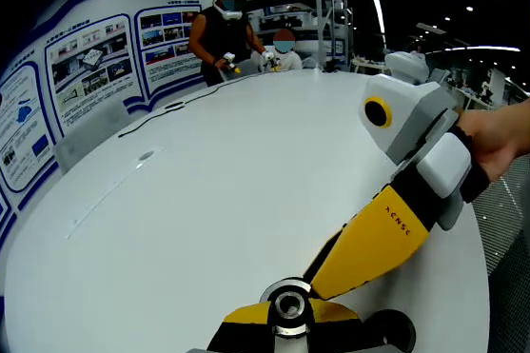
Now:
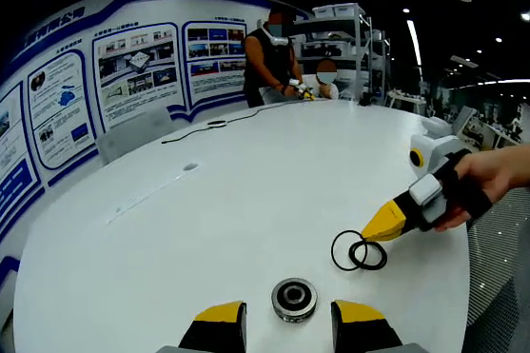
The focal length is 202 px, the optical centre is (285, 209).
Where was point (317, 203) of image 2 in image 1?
[296, 176]
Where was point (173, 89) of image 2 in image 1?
[129, 81]
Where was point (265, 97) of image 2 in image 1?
[224, 75]
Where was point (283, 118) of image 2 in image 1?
[244, 91]
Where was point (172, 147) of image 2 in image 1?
[129, 139]
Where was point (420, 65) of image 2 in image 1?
[383, 33]
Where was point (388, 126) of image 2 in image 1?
[359, 89]
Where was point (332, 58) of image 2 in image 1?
[292, 29]
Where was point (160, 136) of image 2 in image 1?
[117, 131]
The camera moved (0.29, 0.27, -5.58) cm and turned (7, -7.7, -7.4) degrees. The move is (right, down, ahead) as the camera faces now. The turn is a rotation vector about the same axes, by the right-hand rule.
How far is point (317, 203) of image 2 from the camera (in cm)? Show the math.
Match in image 1: (296, 176)
Lens distortion: small
Without the rotation = (296, 176) rotated by (-7, 7.7, 7.4) degrees = (326, 204)
Shift in x = 326 - 317 = 9 px, too small to triangulate
Depth ≈ 31.6 cm
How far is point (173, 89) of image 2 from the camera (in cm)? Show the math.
Match in image 1: (129, 81)
Lens distortion: too large to triangulate
Depth ≈ 161.3 cm
